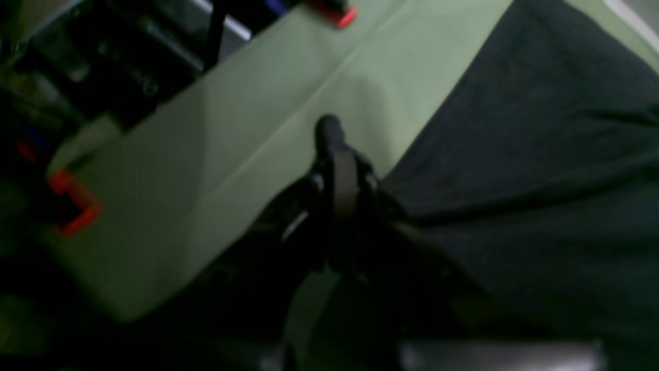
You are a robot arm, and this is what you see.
1. Tell me how much more distant the t-shirt at pixel 515,155 is than the point at 65,178. [cm] Answer in JSON.
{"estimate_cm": 4.2}
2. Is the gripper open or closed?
The gripper looks closed.
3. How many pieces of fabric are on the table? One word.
One
4. Estimate how far from the lens the point at 461,51 is. [cm] Answer in JSON.
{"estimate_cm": 34.4}
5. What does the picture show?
A dark gripper reaches over a pale tabletop with a dark piece of fabric on it, and there are some red objects near the table's edge.
6. distance camera the point at 428,142
[cm] Answer in JSON.
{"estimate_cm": 29.1}
7. The point at 648,75 or the table at pixel 247,129: which one is nearer the camera? Answer in JSON.
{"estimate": "table at pixel 247,129"}
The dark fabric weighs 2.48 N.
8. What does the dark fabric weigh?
2.48 N
